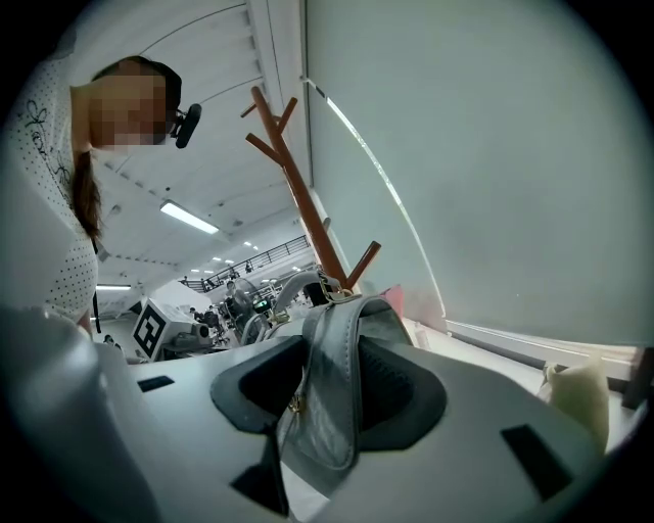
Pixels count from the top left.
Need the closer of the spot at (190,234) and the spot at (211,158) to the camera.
the spot at (211,158)

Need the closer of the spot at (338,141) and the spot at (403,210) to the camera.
the spot at (403,210)

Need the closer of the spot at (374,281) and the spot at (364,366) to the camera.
the spot at (364,366)

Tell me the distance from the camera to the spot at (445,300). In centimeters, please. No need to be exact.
61 centimetres

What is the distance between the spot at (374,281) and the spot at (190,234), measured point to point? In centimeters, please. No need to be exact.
352 centimetres

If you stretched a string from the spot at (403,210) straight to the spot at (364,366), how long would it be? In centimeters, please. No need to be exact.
77 centimetres

